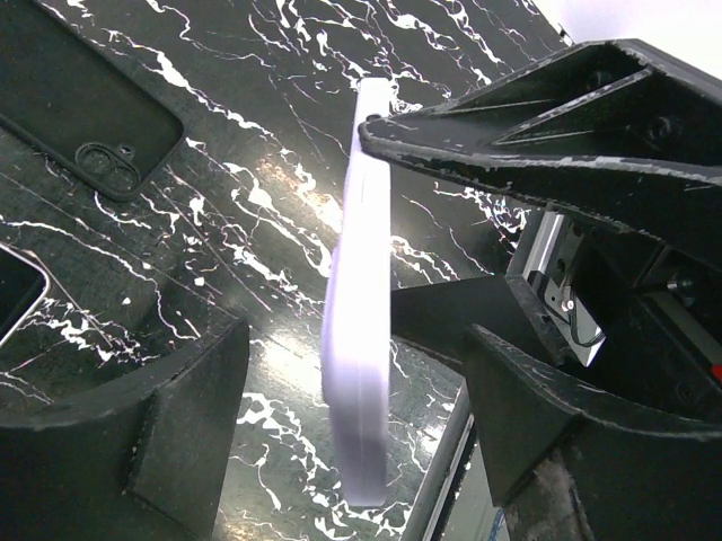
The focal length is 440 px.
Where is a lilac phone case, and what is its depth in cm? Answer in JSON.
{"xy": [360, 293], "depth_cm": 9.0}
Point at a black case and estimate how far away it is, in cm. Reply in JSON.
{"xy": [79, 107], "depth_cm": 28.6}
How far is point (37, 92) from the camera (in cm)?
27.6
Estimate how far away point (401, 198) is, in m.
0.411
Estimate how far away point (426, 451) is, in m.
0.398
